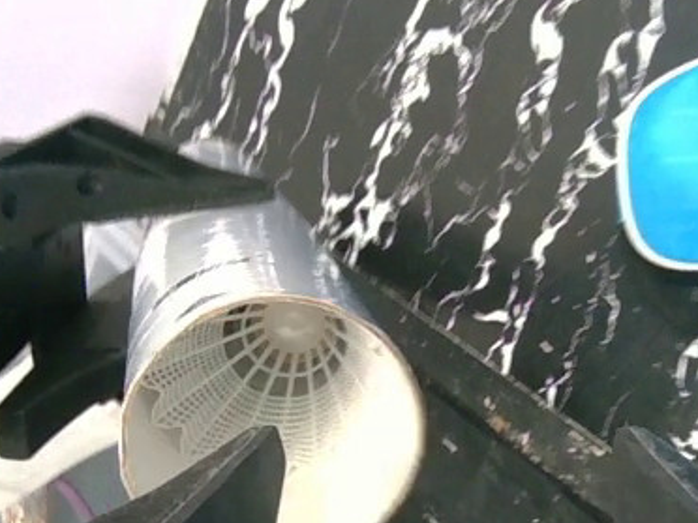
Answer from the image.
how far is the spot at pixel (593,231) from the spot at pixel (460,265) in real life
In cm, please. 8.7
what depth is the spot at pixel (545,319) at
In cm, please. 43.7
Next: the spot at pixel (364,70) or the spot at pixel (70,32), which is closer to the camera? spot at pixel (364,70)
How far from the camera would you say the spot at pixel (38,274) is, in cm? 31.4
